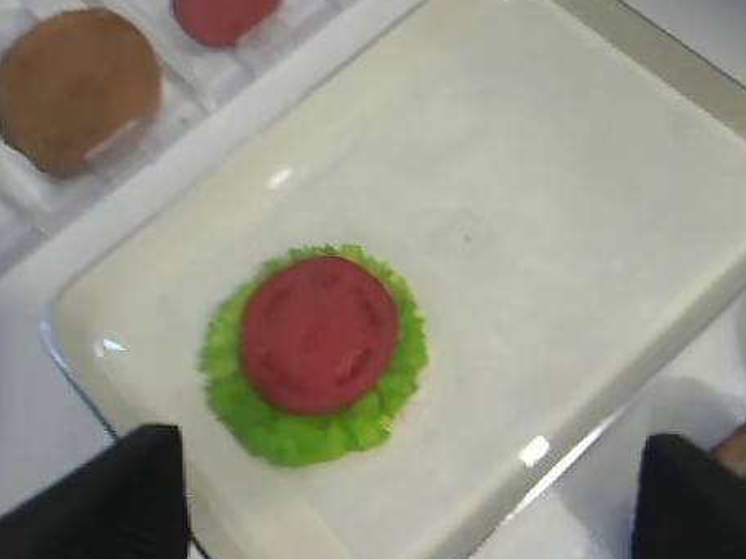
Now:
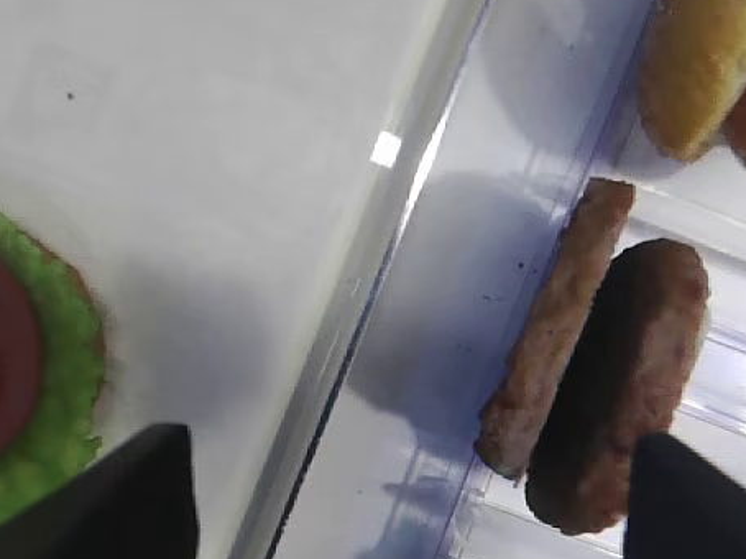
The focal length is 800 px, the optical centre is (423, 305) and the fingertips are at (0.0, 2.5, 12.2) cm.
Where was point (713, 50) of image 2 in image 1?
out of view
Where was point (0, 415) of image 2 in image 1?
[343, 390]
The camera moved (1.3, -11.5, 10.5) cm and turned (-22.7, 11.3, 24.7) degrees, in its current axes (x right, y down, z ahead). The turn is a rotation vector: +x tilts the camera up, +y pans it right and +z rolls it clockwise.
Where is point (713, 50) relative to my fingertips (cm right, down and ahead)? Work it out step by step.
Match in image 1: out of view, so can't triangulate
Depth by eye ≈ 20.1 cm
Right of the camera = (x − centre x) × depth / focal length = (713 − 423) × 20.1 / 800 = 7.3 cm
Down from the camera = (y − centre y) × depth / focal length = (50 − 305) × 20.1 / 800 = -6.4 cm
From the fingertips = (right, down, depth) − fingertips = (7.3, -6.4, 20.1) − (0.0, 2.5, 12.2) = (7.3, -8.9, 7.9) cm
If I closed now, would that point be between the fingertips? no
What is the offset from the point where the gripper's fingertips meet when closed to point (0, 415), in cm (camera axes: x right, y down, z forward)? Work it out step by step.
Match in image 1: (343, 390)
Lens distortion: small
Without the rotation = (343, 390) rotated by (22.7, -11.3, -24.7) degrees = (152, 137)
Parallax in y = 137 − 415 = -278 px
Pixels from centre = 137 − 305 = -168 px
Depth = (focal length × move down − pixels from centre × move ahead) / parallax = (800 × (-11.5) − (-168) × 10.5) / (-278) = (-9200 − (-1764)) / (-278) = -7436 / (-278) = 26.7 cm
Right of the camera ≈ -13.9 cm
Down from the camera ≈ 3.6 cm
From the fingertips = (right, down, depth) − fingertips = (-13.9, 3.6, 26.7) − (0.0, 2.5, 12.2) = (-13.9, 1.1, 14.5) cm
If I closed now, would that point be between the fingertips? no
